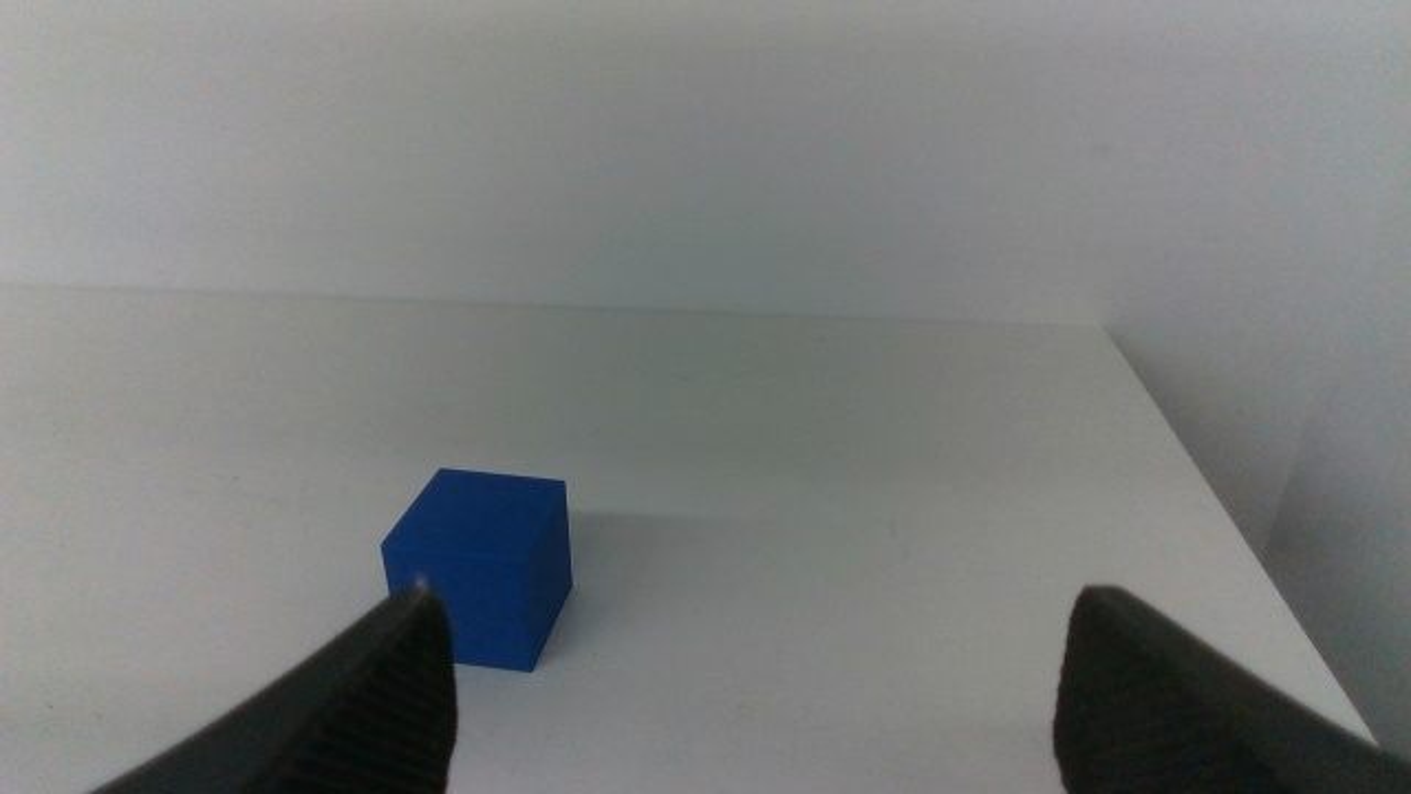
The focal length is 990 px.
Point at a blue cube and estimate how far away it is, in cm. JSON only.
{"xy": [479, 567], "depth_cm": 33.8}
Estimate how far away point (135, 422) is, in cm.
51.4
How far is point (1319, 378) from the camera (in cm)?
63.3
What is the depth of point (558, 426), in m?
0.517
